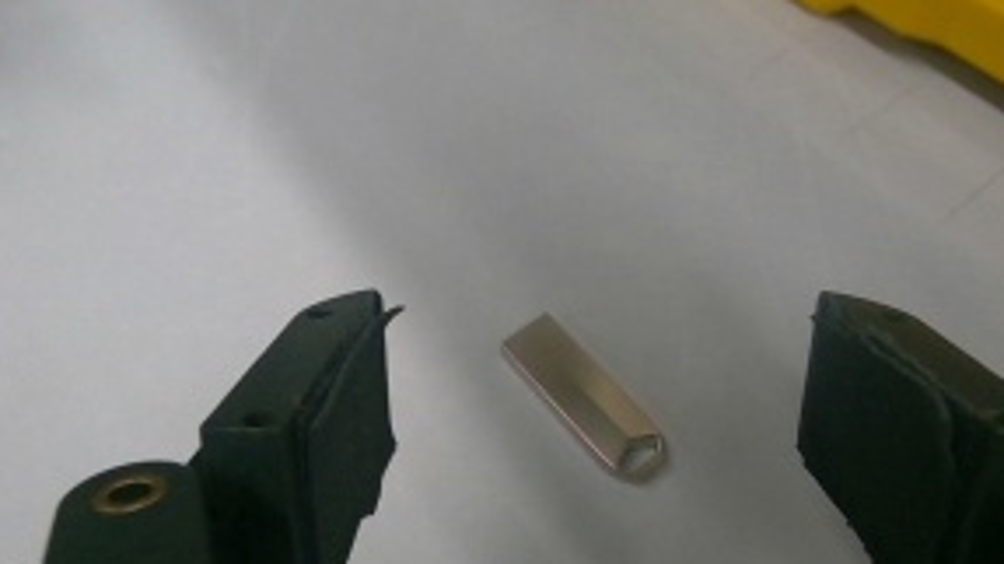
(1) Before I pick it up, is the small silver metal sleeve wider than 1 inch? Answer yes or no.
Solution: No.
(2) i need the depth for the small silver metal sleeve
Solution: Around 5.8 inches.
